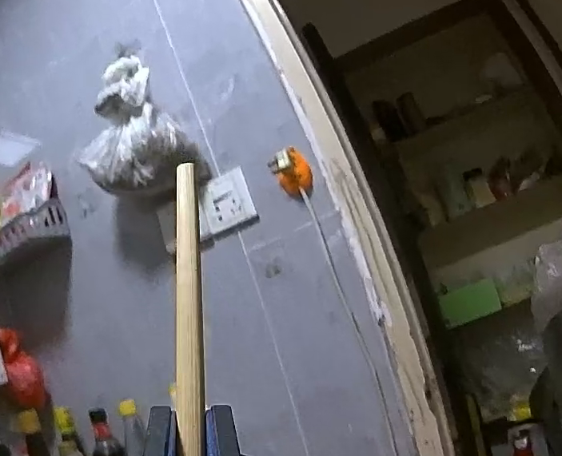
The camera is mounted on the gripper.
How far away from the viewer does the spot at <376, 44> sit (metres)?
2.060 m
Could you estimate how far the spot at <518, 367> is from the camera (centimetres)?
168.4 cm
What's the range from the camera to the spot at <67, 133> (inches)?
37.6 in
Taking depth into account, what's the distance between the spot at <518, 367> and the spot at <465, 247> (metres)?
0.517 m
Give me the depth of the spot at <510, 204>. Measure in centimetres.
185.2 cm
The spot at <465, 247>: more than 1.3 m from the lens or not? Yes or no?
Yes
